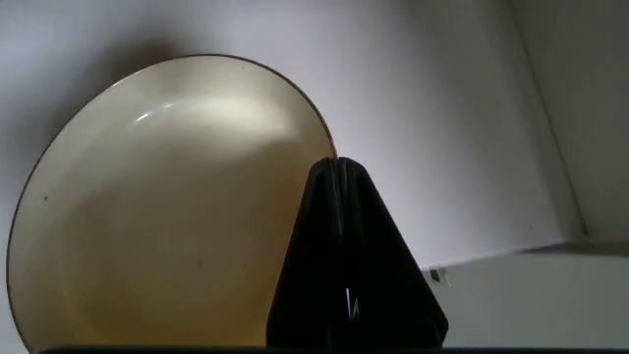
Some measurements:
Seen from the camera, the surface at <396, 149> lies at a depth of 7.6 inches.
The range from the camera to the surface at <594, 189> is 6.1 inches.
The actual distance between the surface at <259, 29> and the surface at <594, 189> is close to 8.1 inches.
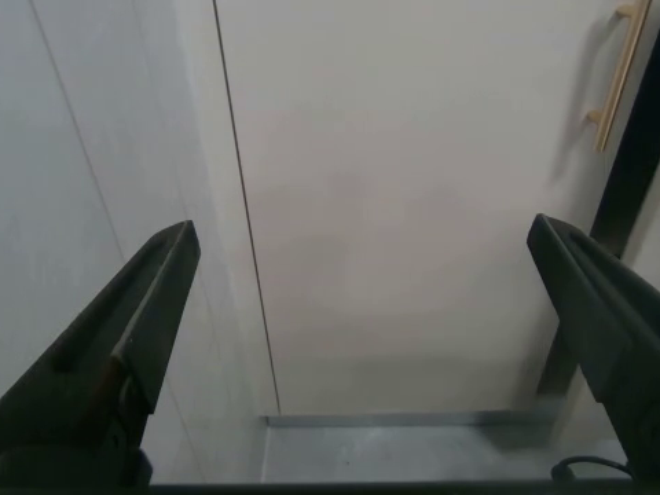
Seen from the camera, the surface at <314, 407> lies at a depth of 27.4 inches.
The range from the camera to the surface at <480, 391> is 27.1 inches.
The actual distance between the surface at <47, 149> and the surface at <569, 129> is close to 18.1 inches.
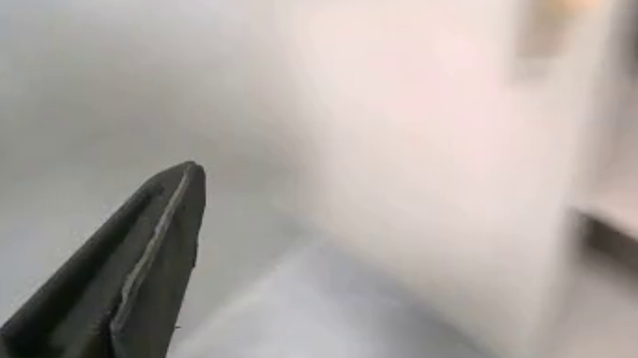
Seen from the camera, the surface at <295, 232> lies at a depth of 38.4 inches.
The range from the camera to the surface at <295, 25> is 24.5 inches.
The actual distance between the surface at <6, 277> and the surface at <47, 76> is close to 8.9 inches.
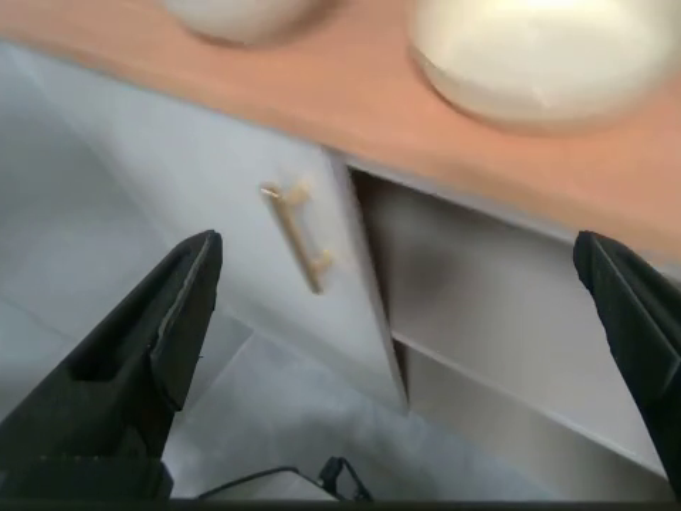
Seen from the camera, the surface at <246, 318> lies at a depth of 36.9 inches.
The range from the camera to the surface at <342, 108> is 10.9 inches.
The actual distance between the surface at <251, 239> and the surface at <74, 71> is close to 9.2 inches.
